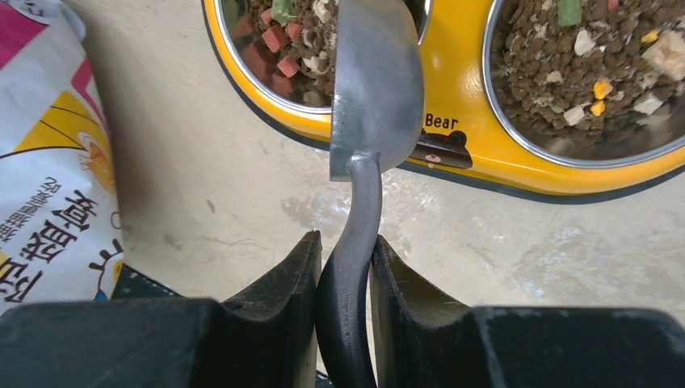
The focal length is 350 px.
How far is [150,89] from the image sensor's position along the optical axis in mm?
316

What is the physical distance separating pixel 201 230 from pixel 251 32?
0.214m

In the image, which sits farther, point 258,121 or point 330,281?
point 258,121

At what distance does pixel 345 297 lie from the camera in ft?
0.358

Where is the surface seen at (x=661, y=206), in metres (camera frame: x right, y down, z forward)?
(0.227, 0.006, 0.252)

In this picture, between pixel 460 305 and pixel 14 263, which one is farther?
pixel 14 263

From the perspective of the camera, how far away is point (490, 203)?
0.282 metres

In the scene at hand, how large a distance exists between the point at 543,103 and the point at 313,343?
0.206m

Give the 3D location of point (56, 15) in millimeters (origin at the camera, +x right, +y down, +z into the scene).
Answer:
(-223, -139, 264)

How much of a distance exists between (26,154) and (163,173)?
134 mm

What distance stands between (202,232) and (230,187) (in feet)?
0.229

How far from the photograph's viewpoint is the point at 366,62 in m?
0.130

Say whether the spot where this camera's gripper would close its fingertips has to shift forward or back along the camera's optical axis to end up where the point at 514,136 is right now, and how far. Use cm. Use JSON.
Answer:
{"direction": "forward", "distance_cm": 6.2}

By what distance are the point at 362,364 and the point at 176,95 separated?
29.9 centimetres

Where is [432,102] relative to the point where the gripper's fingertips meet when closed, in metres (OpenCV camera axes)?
(0.054, -0.086, 0.070)

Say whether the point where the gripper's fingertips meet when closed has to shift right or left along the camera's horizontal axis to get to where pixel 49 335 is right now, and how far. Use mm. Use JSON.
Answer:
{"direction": "left", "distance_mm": 26}

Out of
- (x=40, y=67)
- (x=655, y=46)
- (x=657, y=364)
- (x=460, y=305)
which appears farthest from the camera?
(x=40, y=67)

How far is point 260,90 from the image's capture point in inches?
9.60

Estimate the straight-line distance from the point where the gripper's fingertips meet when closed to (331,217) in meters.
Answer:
0.176

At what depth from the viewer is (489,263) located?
0.994 ft

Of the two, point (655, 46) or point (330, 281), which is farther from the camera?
point (655, 46)

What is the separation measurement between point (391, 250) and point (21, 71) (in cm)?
27.0

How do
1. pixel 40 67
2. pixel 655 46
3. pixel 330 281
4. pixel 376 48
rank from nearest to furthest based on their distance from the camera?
1. pixel 330 281
2. pixel 376 48
3. pixel 655 46
4. pixel 40 67

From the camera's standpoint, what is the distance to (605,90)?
0.674ft

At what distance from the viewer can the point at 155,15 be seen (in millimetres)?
288

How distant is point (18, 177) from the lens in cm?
21.4

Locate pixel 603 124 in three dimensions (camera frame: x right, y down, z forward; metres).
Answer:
(0.165, -0.048, 0.225)
